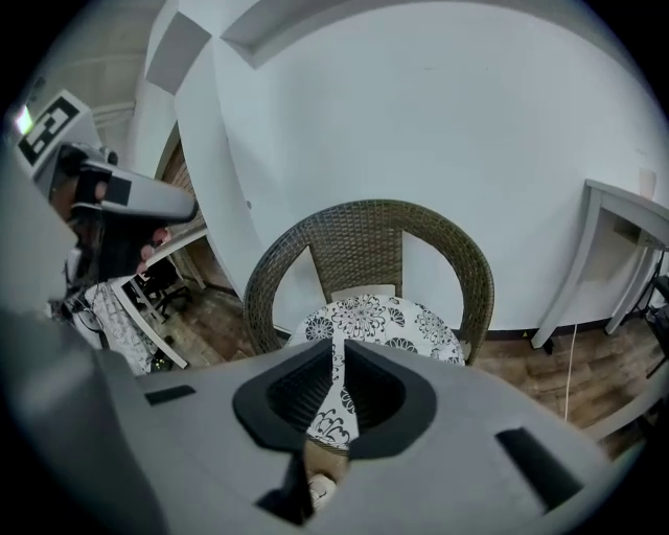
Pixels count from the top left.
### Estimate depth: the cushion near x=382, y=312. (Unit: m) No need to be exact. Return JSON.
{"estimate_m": 0.42}

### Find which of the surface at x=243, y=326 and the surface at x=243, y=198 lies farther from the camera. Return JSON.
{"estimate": "surface at x=243, y=326"}

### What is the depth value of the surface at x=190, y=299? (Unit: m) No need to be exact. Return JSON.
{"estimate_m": 1.56}

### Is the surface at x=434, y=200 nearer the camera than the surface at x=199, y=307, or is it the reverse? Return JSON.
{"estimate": "surface at x=434, y=200"}

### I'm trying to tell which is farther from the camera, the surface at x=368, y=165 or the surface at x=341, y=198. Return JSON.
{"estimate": "surface at x=341, y=198"}

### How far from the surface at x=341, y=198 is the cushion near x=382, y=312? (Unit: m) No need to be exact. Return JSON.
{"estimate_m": 0.39}

